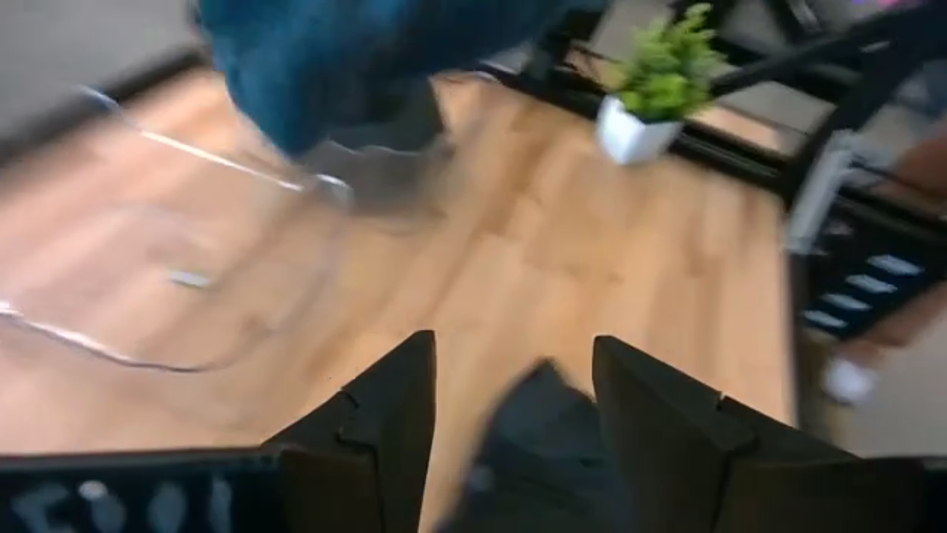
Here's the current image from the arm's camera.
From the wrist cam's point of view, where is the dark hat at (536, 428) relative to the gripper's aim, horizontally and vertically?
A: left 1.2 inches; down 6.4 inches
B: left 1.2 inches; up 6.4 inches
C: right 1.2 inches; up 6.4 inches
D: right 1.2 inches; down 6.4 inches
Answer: D
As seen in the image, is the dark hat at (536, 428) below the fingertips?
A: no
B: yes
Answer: B
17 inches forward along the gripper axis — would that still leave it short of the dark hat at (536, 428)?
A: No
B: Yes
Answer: A
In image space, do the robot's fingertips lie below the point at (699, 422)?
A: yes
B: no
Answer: B
